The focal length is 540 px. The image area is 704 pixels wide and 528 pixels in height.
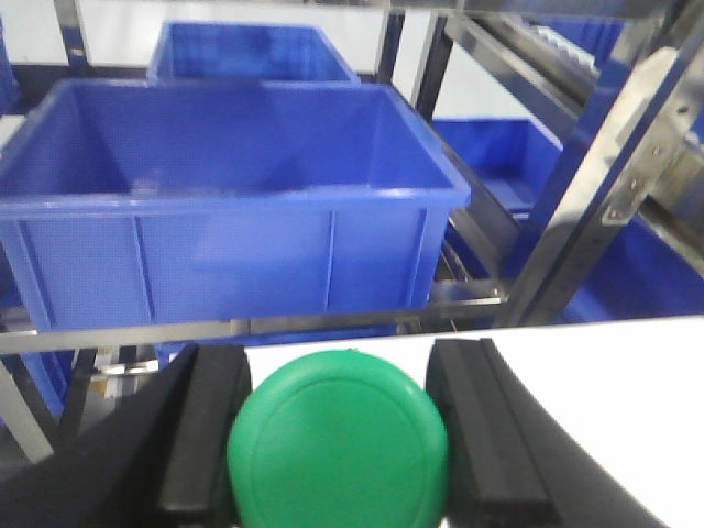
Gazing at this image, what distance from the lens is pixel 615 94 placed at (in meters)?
0.52

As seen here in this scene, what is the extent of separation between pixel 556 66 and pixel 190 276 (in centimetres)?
63.3

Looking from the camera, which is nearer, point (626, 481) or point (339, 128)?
point (626, 481)

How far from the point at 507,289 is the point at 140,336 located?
0.46 metres

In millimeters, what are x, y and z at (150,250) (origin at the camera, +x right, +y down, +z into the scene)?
(-188, 9, 541)

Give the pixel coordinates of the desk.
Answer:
(616, 375)

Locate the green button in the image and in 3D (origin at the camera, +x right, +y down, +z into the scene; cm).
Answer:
(339, 441), at (0.0, 3.4, 9.3)

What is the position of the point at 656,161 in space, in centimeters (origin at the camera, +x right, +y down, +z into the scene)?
(36.3, -9.2, 62.6)

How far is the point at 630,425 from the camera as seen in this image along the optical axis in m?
0.54

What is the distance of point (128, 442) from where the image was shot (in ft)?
0.27

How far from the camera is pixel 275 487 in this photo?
90 mm

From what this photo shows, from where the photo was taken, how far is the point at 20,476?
7.1 cm

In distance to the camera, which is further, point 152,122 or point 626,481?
point 152,122

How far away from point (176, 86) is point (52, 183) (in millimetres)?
230

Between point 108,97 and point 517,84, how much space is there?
0.61m

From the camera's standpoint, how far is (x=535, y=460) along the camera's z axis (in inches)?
3.20

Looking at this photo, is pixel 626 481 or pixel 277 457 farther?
pixel 626 481

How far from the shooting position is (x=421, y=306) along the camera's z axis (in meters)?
0.66

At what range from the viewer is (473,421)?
90mm
